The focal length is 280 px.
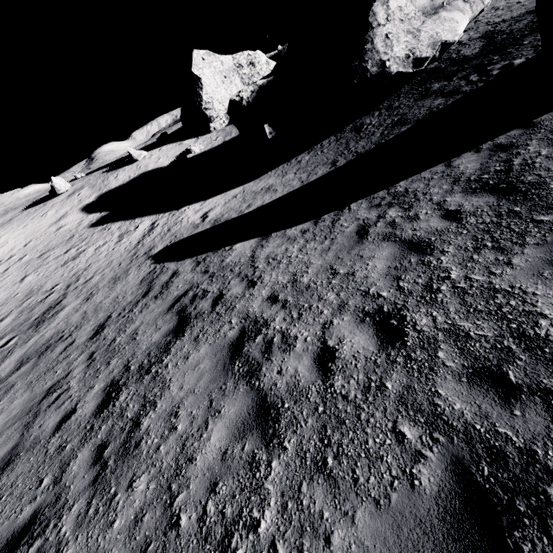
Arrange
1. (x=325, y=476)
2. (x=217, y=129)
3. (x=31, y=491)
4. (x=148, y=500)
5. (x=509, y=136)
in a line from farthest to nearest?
(x=217, y=129) > (x=509, y=136) > (x=31, y=491) > (x=148, y=500) > (x=325, y=476)

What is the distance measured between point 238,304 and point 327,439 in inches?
160

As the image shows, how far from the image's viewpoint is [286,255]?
26.0ft

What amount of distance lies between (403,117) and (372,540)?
1559cm

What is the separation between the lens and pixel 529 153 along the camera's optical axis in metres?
6.07

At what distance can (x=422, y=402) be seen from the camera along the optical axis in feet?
9.82

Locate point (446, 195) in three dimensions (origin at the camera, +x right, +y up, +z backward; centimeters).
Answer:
(394, 187, -641)

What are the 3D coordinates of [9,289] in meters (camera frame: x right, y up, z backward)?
(-16.60, -0.83, -17.22)

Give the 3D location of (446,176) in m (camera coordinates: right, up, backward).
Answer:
(4.37, 2.57, -7.11)

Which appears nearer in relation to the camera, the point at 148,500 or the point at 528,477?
the point at 528,477

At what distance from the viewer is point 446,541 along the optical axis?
2090mm

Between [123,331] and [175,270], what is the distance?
3299 mm

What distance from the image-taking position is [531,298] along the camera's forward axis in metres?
3.37

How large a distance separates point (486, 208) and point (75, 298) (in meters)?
15.6

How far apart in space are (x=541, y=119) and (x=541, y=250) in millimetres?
5546

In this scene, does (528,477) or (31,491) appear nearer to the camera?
(528,477)

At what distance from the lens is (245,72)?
31.9 m

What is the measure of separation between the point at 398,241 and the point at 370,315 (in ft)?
7.27

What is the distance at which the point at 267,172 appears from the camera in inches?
733

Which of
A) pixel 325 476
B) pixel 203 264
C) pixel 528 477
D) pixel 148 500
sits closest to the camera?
pixel 528 477

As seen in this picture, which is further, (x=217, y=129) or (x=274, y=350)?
(x=217, y=129)

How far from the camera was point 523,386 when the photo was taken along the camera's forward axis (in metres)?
2.66

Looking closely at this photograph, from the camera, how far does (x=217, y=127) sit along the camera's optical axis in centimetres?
3269
